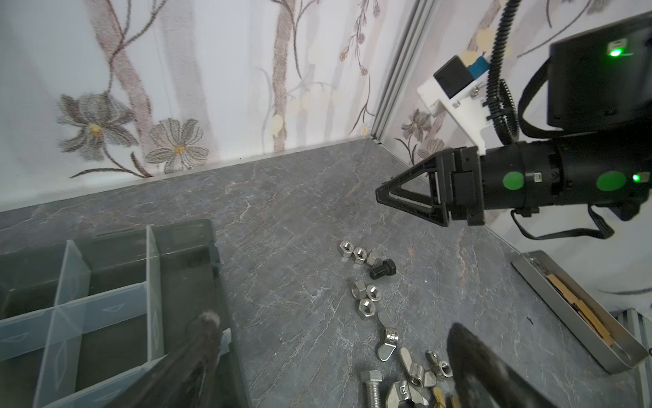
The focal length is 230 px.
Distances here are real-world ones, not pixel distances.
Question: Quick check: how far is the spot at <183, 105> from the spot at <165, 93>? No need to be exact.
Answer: I'd say 0.03 m.

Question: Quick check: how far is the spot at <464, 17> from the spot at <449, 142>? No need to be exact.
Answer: I'd say 0.28 m.

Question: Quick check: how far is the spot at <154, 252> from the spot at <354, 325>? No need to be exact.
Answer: I'd say 0.26 m.

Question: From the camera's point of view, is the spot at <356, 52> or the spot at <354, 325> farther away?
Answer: My answer is the spot at <356, 52>.

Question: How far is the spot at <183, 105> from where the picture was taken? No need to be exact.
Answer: Depth: 0.39 m.

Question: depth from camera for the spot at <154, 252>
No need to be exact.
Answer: It's roughly 0.26 m from the lens.

